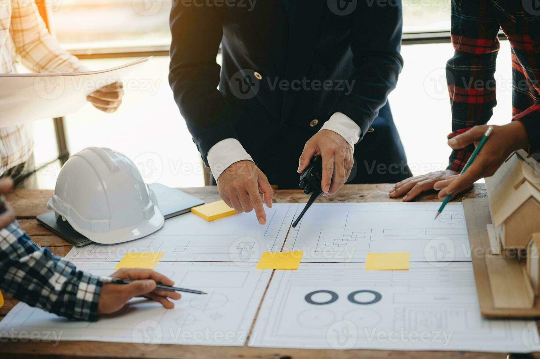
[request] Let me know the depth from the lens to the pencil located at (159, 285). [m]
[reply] around 1.122 m
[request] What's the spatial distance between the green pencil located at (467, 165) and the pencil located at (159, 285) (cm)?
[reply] around 53.1 cm
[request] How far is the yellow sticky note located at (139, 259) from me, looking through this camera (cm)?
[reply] around 126.7 cm
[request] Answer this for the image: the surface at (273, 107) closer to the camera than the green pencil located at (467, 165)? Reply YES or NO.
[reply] NO
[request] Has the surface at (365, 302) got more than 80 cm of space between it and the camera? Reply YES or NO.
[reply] YES
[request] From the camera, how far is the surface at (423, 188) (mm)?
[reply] around 1438 mm
